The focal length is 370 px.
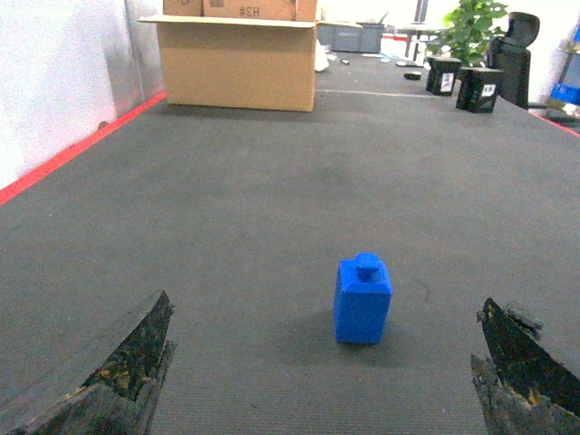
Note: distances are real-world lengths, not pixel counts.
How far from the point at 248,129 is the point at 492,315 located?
37.10 inches

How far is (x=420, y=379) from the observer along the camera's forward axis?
0.34 m

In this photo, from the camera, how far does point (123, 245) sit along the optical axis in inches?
19.69

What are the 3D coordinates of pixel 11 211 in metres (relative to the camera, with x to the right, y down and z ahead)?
(-0.445, -0.024, 0.565)

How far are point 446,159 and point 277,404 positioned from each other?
0.71 metres

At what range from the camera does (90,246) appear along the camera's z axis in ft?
1.62

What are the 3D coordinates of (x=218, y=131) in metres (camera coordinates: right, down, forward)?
(-0.207, -0.247, 0.949)

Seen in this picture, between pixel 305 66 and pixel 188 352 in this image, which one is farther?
pixel 305 66

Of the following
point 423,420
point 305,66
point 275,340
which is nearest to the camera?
point 423,420

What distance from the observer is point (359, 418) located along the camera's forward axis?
303mm

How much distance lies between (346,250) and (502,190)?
399 mm

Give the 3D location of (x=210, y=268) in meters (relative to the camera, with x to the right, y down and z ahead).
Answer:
(-0.111, 0.053, 0.463)

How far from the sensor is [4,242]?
0.49 meters

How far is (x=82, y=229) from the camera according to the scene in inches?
20.82

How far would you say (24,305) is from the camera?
39.3cm

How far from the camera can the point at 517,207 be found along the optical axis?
0.64 meters

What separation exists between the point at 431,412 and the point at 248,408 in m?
0.15

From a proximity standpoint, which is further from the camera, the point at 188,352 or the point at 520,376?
the point at 188,352

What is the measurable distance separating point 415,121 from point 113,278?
0.97 metres

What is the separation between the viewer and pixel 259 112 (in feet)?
3.66

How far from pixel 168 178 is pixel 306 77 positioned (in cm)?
59.6

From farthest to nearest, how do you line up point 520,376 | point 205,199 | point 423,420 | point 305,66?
point 305,66, point 205,199, point 423,420, point 520,376

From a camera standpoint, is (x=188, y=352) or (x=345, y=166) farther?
(x=345, y=166)
